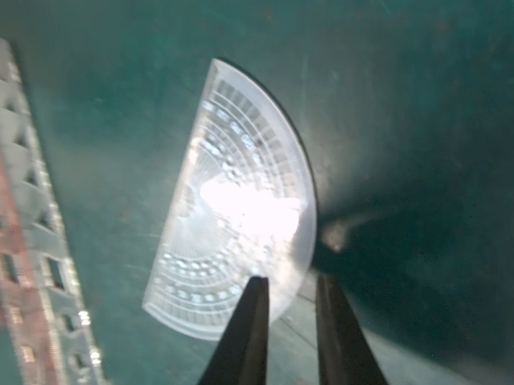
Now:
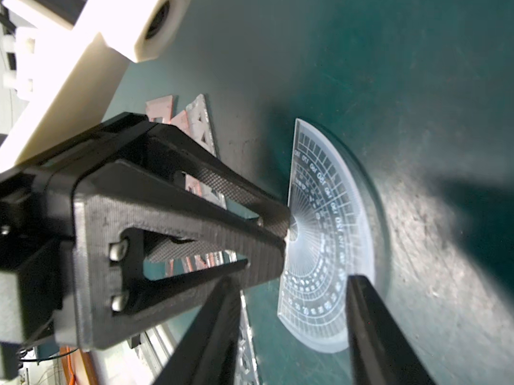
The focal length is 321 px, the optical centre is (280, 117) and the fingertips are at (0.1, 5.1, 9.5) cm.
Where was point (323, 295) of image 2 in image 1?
[230, 279]
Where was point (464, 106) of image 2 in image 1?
[375, 43]
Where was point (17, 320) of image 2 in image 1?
out of view
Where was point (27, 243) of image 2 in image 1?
out of view
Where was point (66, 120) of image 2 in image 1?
out of view
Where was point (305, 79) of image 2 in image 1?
[180, 16]
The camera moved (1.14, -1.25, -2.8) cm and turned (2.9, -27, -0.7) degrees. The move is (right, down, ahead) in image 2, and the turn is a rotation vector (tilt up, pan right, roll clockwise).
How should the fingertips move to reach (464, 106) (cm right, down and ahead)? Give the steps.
Same point in image 1: (375, 43)
Lens distortion: small
With the camera's turn undone = (375, 43) rotated by (-2.9, 27, 0.7) degrees = (583, 42)
Disparity in x = 583 - 464 = 119 px
Pixels from centre = 583 - 280 = 303 px
Depth = (focal length * move right - pixels from centre * move ahead) / disparity = (321 * 1.14 - 303 * (-2.8)) / 119 = (365.94 - (-848.4)) / 119 = 1214.34 / 119 = 10.2 cm
Right of the camera = (x - centre x) * depth / focal length = (464 - 280) * 10.2 / 321 = 5.8 cm
Down from the camera = (y - centre y) * depth / focal length = (106 - 117) * 10.2 / 321 = -0.3 cm
Offset = (right, down, depth) - fingertips = (5.8, -0.3, 10.2) - (0.1, 5.1, 9.5) = (5.7, -5.4, 0.7) cm
If I closed now, would that point be between the fingertips? no
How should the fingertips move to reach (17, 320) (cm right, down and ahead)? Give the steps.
Same point in image 1: out of view, so can't triangulate
Depth by eye ≈ 9.7 cm
Right of the camera ≈ -8.0 cm
Down from the camera ≈ 5.7 cm
Offset = (right, down, depth) - fingertips = (-8.0, 5.7, 9.7) - (0.1, 5.1, 9.5) = (-8.1, 0.6, 0.2) cm
If I closed now, would that point be between the fingertips? no
